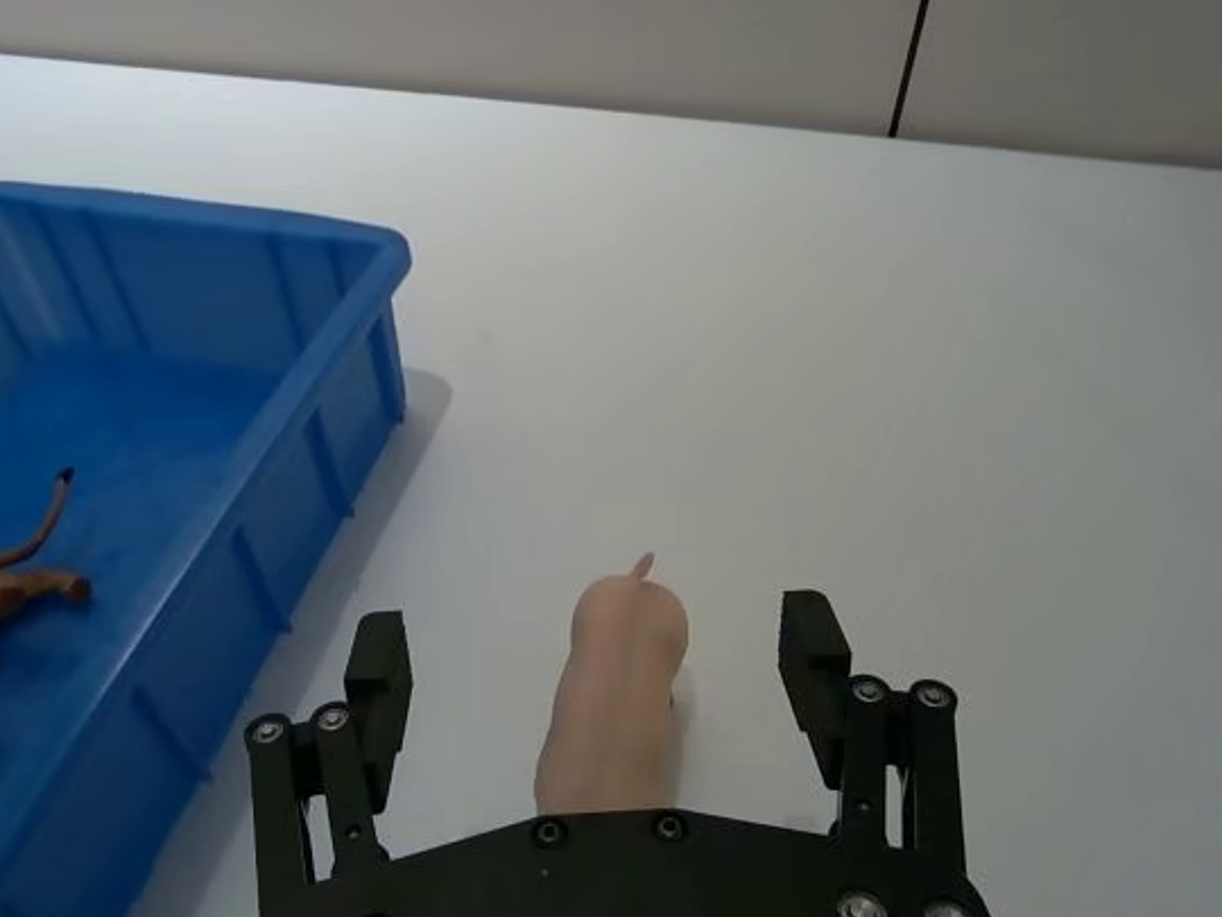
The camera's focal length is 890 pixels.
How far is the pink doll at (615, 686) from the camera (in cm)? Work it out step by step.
Real size: about 2.7 cm
Edge pixels: (560, 681), (673, 692)
Size in pixels = sqrt((673 - 560)^2 + (692 - 681)^2) = 114 px
Distance from the camera = focal length * real size / size in pixels = 890 * 2.7 / 114 = 21.1 cm
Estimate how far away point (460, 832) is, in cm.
23.0
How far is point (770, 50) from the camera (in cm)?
48.6
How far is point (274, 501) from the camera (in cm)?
24.9
